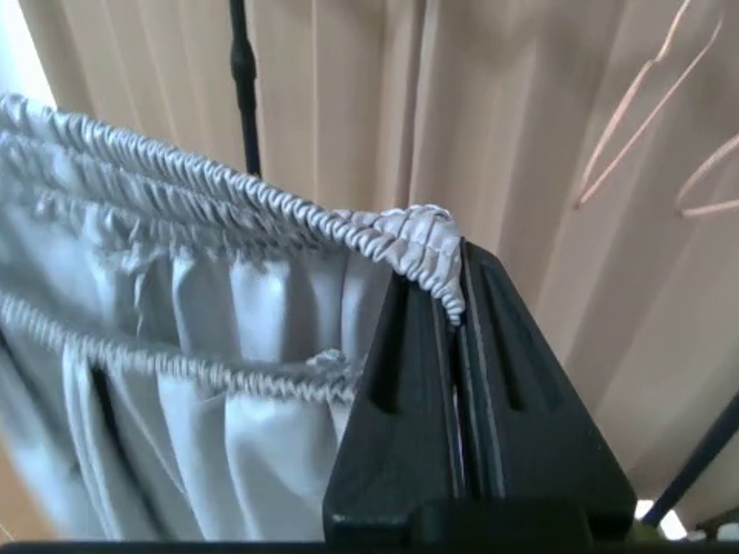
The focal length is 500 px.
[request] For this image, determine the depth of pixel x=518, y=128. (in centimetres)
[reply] Roughly 72.3 centimetres
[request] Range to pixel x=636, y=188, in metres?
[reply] Roughly 0.691 metres
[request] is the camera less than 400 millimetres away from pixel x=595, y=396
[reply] No
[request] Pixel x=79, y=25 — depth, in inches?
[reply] Roughly 42.9 inches
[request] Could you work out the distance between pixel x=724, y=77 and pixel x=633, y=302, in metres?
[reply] Roughly 0.361 metres
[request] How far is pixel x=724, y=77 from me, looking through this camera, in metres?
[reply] Roughly 0.565 metres
